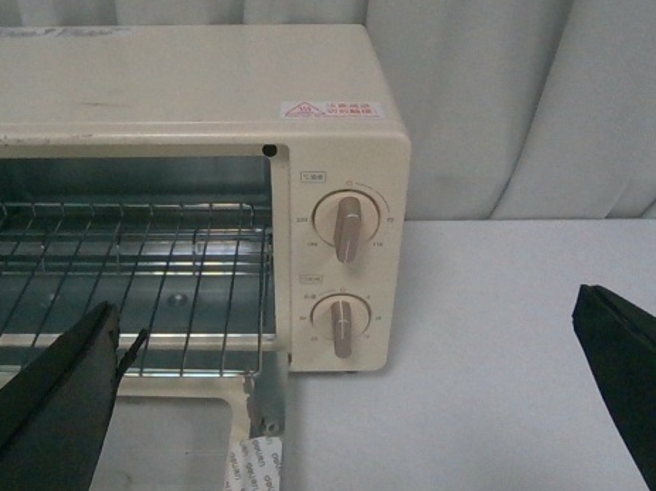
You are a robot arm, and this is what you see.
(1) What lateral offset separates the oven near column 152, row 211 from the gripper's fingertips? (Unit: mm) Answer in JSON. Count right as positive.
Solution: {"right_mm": -122}
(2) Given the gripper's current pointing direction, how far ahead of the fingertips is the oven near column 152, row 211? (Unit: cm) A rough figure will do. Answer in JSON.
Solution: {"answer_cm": 34}
